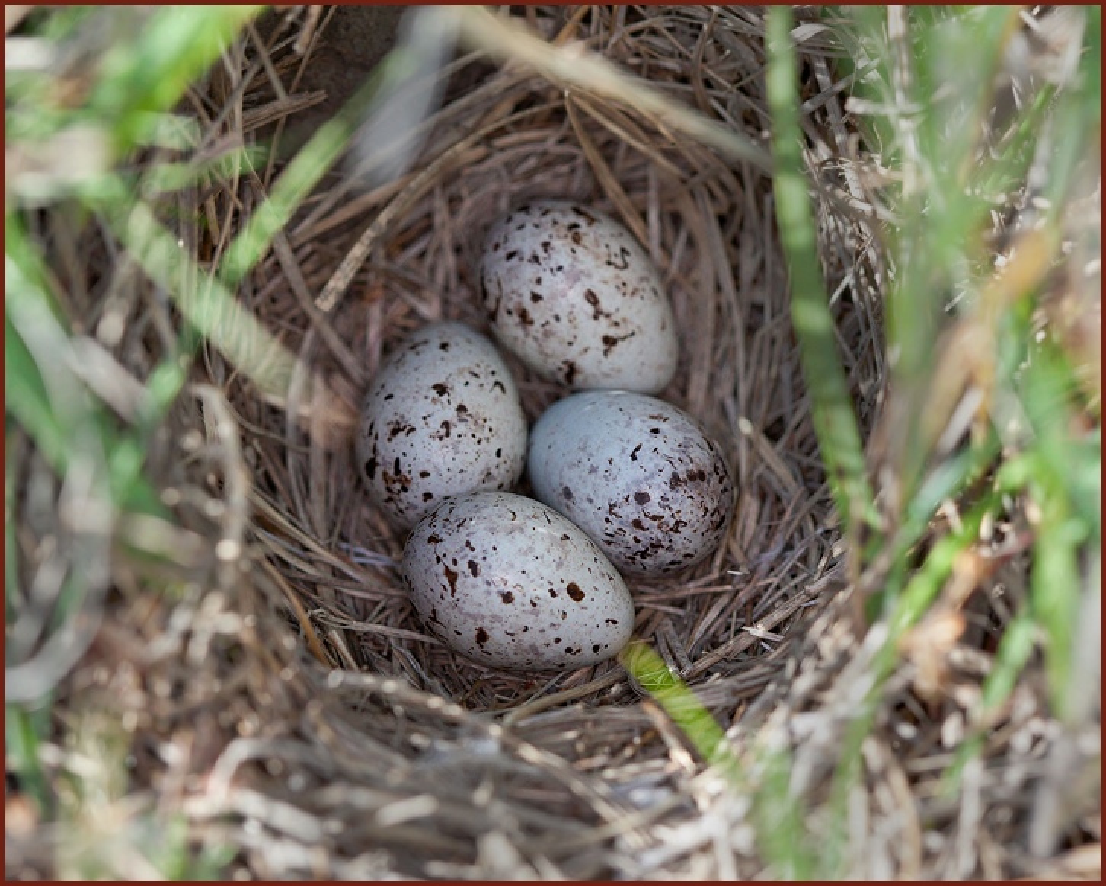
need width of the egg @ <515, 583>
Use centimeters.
1.5

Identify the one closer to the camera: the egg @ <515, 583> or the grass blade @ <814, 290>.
grass blade

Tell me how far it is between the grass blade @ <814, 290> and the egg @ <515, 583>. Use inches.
1.6

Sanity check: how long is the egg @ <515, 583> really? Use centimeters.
2.2

